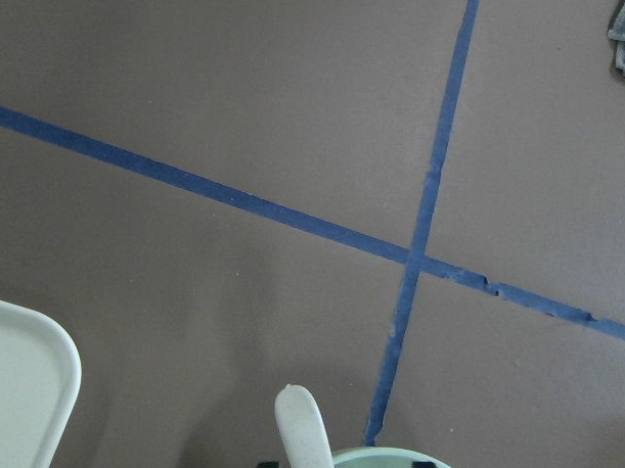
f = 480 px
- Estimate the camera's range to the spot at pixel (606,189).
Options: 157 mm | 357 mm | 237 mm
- 357 mm
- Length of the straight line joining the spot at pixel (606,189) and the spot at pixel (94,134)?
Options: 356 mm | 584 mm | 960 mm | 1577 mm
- 356 mm
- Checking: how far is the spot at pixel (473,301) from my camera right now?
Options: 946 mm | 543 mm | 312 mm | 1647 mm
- 312 mm
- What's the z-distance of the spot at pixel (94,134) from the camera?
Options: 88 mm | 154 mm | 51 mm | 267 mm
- 267 mm
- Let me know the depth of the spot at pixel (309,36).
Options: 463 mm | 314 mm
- 314 mm
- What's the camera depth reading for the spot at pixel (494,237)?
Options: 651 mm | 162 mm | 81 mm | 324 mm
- 324 mm
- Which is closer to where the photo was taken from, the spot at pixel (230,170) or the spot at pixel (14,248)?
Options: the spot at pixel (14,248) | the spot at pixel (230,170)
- the spot at pixel (14,248)
